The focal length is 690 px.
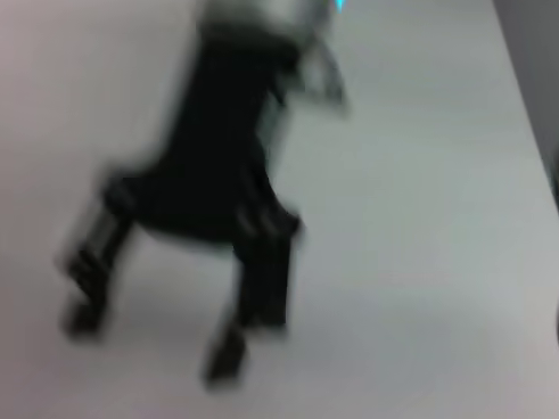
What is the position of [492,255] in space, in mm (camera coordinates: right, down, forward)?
(136, 30, 443)

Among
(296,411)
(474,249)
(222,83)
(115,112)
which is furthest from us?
(115,112)

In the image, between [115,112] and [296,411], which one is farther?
[115,112]

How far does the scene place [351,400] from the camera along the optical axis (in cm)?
37.4

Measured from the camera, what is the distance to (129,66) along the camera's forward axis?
553 millimetres

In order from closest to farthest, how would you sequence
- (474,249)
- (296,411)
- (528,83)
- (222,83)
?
(222,83) → (296,411) → (474,249) → (528,83)

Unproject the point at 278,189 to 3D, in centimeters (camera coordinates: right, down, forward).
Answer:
(-0.1, -1.4, 47.3)

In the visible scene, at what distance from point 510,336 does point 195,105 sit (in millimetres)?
236

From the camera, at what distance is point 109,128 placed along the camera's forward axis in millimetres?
506

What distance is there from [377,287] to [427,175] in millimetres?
106

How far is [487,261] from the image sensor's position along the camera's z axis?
1.444 feet

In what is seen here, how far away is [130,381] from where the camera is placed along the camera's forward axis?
37.8cm

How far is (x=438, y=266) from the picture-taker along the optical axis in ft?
1.431

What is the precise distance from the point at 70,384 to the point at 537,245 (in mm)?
298

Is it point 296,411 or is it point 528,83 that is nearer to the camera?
point 296,411

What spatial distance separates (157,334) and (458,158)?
248 mm

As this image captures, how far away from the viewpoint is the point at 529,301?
0.422m

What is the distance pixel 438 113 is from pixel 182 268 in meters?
0.238

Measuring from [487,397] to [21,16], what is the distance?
1.551ft

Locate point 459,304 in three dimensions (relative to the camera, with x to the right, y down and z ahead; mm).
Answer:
(108, 57, 418)

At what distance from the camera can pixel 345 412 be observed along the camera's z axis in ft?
1.214

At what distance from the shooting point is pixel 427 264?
43.6 centimetres
